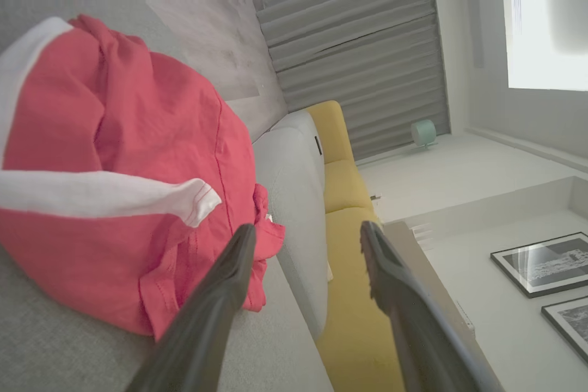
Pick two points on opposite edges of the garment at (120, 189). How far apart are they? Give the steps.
Physical span ≈ 16.9 cm
Edges: (23, 270), (225, 103)
Apparent span = sqrt((225 - 23)^2 + (270 - 103)^2) = 262 px
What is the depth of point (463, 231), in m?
2.094
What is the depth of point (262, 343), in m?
0.332
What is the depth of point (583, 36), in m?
1.812
